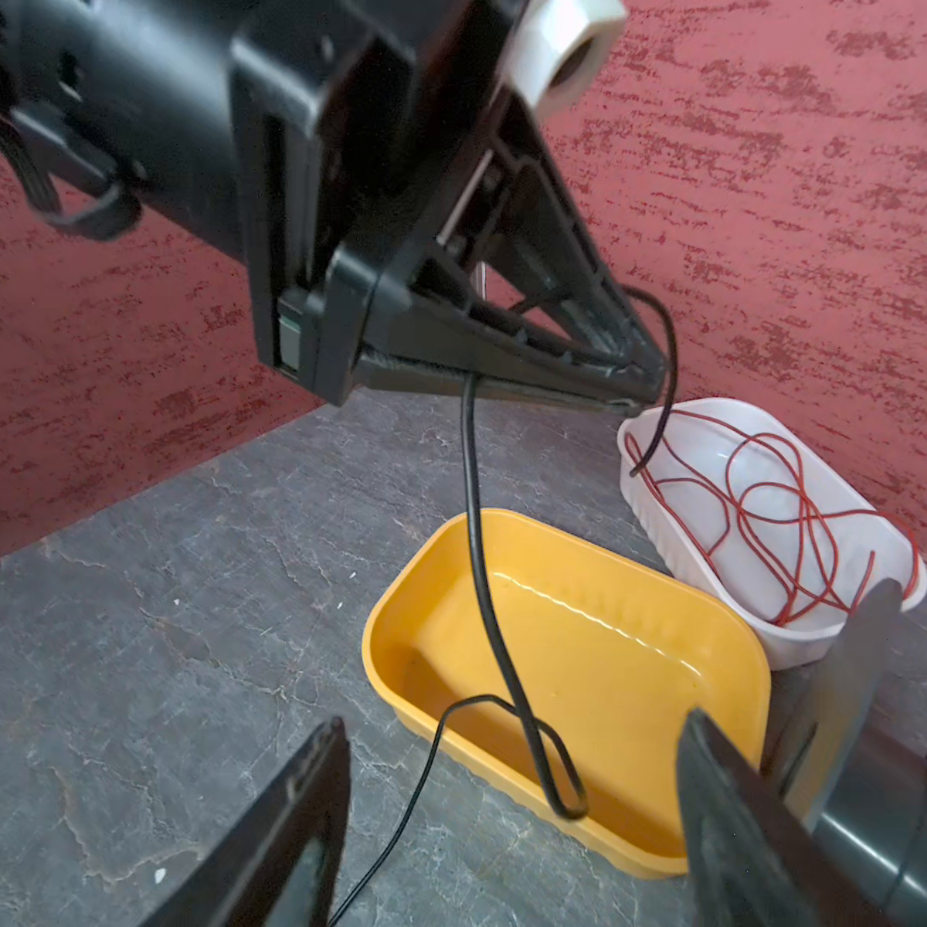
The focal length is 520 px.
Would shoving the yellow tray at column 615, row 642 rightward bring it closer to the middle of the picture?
no
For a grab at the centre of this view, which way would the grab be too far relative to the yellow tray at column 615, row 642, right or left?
left
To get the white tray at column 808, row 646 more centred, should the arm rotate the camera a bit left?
no
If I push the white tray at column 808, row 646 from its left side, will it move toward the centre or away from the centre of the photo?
away from the centre
